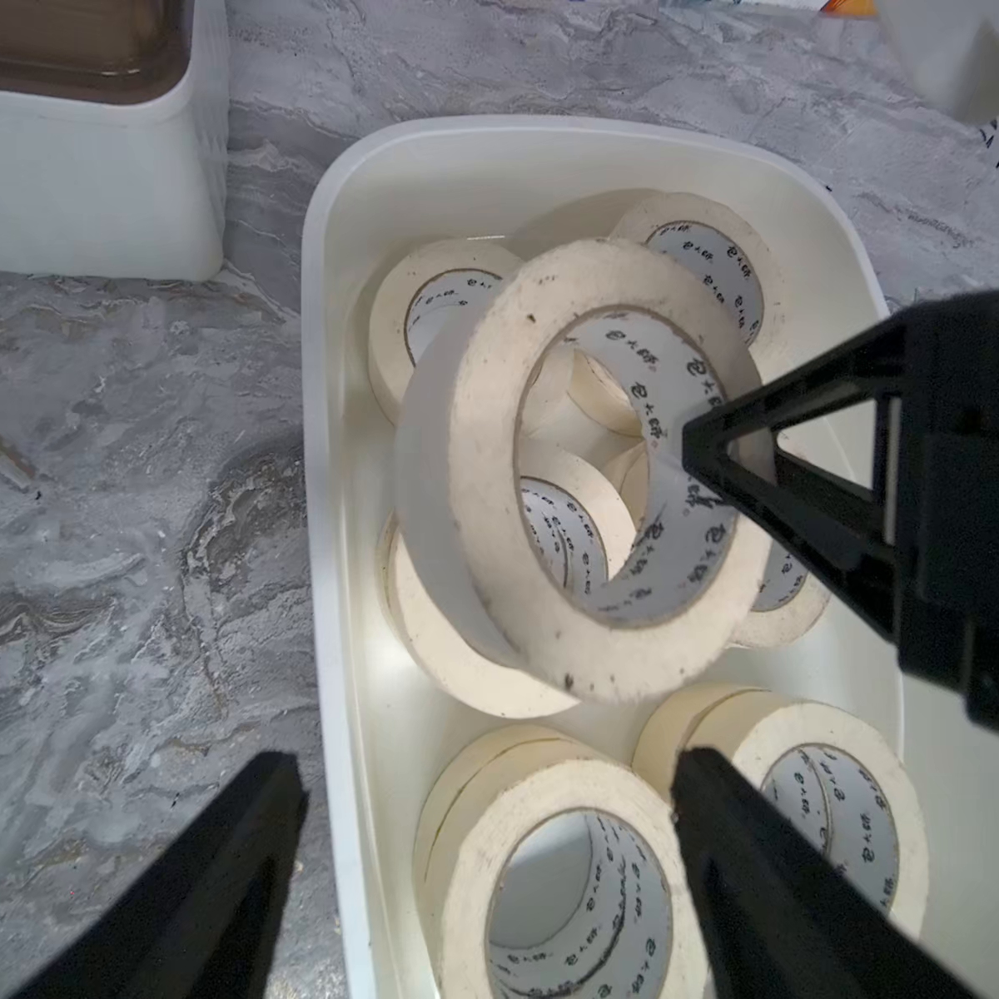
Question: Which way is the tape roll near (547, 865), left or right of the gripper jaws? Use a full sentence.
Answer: From the hand's current position, the tape roll near (547, 865) is to the right.

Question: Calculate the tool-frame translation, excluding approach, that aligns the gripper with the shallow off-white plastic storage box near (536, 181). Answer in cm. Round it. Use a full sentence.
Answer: To line the gripper up with the shallow off-white plastic storage box near (536, 181) in its own frame, it should move 3 centimetres right and 8 centimetres up.

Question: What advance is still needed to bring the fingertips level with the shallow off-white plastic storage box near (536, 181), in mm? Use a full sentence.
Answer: Along the tool axis, the shallow off-white plastic storage box near (536, 181) sits beyond the tool tip by 296 millimetres.

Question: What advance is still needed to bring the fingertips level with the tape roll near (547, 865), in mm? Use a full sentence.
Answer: Along the tool axis, the tape roll near (547, 865) sits beyond the tool tip by 109 millimetres.

